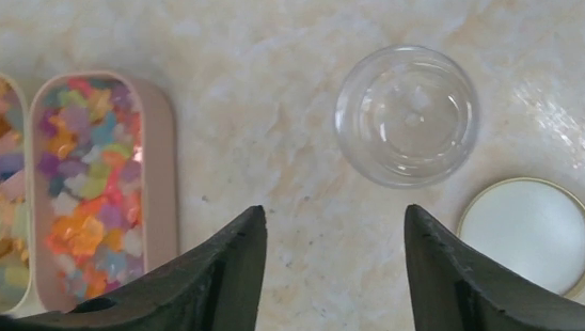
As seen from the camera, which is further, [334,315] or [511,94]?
[334,315]

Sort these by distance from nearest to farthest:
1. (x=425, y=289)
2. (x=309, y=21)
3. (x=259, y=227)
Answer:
(x=425, y=289) < (x=259, y=227) < (x=309, y=21)

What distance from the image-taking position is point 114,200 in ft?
1.208

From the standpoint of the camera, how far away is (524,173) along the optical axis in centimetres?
28.4

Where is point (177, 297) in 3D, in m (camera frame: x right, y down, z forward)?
(-0.019, 0.022, 0.080)

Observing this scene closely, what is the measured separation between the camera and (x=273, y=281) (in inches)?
13.79

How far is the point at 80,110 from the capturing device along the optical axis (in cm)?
36.5

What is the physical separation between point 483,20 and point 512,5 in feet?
0.068

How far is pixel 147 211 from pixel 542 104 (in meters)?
0.277

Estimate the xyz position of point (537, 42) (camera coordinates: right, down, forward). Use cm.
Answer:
(15.8, -8.0, 27.8)

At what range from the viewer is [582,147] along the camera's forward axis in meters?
0.271

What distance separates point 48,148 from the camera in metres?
0.377

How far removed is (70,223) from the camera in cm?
37.9

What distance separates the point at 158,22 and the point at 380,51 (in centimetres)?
18.2

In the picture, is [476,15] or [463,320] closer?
[463,320]

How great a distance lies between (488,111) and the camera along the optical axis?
11.45 inches

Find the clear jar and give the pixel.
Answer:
(408, 113)

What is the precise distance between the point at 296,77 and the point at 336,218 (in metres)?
0.106
